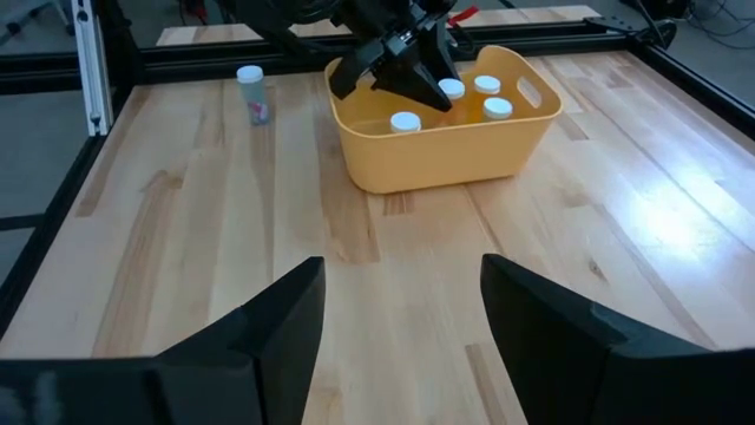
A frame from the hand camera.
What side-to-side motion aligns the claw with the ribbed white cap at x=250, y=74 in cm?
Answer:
14 to the left
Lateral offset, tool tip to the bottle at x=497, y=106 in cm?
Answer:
10 to the right
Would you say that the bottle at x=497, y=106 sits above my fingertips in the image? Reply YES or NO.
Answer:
YES.
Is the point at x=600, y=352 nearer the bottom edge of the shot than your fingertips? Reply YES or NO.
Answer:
YES.
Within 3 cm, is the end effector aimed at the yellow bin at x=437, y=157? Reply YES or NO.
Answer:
NO.
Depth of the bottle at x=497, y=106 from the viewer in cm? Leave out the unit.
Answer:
35
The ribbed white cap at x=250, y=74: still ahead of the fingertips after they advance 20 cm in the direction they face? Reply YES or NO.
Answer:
YES.
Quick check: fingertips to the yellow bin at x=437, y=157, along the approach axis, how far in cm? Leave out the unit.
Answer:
23
